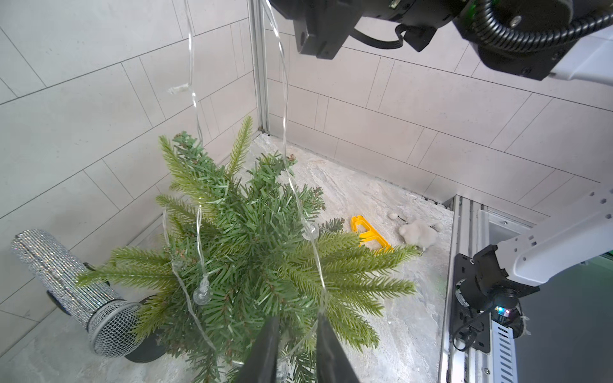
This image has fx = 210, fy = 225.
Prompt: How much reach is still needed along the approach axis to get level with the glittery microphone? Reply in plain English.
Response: Estimated 9.5 centimetres.

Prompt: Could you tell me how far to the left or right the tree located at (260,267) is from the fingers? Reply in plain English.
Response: Around 3.7 centimetres left.

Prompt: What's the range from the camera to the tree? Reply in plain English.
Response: Close to 20.6 centimetres.

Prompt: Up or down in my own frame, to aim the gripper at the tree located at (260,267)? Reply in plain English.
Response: You'd move down.

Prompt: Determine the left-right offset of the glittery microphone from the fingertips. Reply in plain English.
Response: 22.1 centimetres left, approximately.

